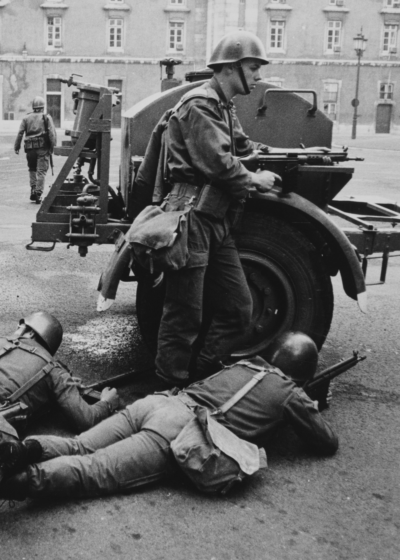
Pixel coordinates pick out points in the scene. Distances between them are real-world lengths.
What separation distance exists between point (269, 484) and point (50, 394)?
1.26 meters

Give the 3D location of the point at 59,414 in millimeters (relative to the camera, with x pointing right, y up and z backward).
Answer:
(-797, -768, -4000)

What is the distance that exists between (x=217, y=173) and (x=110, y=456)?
1568mm

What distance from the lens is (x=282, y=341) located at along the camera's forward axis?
12.7ft

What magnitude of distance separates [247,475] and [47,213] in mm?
2340

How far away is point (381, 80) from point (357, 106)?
117 inches

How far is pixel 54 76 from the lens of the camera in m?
6.42

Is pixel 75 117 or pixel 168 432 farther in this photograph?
pixel 75 117

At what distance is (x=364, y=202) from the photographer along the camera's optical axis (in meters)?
5.65

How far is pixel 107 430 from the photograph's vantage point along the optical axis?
3.33 metres

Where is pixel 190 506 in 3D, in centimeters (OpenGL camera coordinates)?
(-4, -101, -315)

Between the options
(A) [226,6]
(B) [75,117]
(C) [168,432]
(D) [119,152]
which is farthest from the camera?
(A) [226,6]

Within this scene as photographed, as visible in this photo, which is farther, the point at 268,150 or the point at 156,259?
the point at 268,150

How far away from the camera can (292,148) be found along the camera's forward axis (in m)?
4.73

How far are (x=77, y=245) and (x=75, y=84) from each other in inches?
50.1

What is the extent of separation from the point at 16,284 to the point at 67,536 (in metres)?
4.32

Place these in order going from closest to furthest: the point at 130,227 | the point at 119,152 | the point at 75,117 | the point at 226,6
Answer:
the point at 130,227 < the point at 75,117 < the point at 119,152 < the point at 226,6

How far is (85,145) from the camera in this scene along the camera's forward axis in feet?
17.5

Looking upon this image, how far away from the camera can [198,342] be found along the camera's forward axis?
438 centimetres

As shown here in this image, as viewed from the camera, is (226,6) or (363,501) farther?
(226,6)

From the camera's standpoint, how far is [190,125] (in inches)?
148

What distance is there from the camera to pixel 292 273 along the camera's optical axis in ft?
14.5

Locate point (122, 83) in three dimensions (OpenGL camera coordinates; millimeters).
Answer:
(-4730, 12069, -43156)
